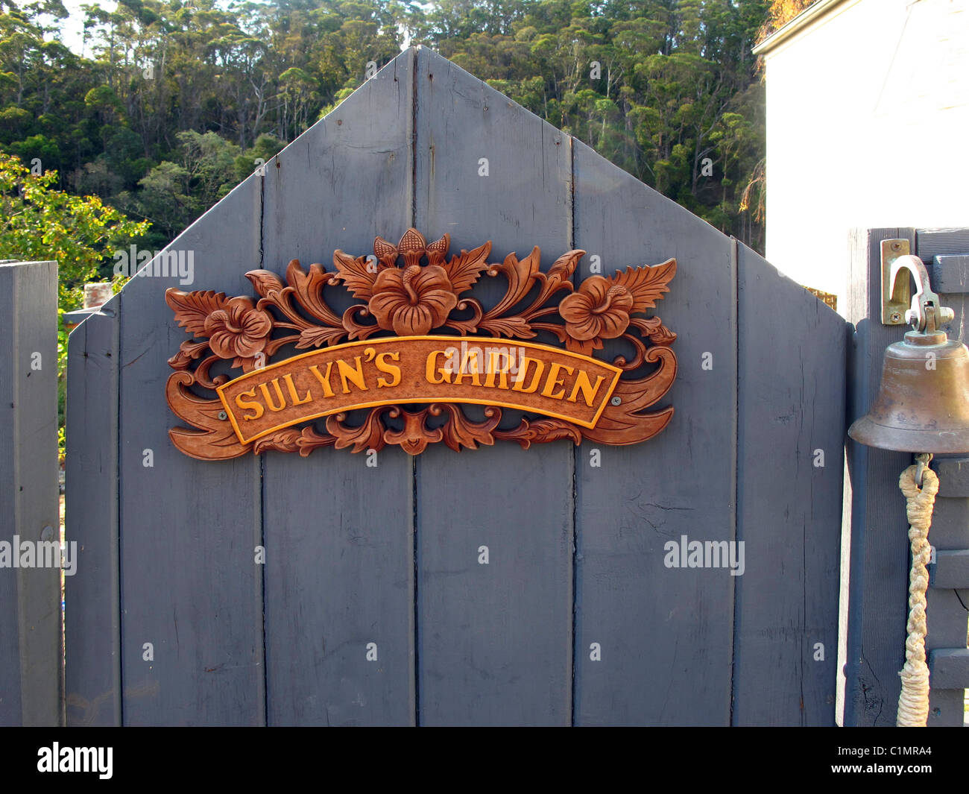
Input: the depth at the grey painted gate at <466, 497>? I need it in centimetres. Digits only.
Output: 116.1
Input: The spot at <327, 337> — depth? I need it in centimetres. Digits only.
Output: 111.9
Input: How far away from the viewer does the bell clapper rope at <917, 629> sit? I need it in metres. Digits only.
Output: 1.115
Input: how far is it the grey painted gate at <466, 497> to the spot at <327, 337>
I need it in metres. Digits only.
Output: 0.221
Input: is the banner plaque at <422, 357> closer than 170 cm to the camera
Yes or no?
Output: yes
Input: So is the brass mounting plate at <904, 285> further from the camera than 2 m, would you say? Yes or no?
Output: no
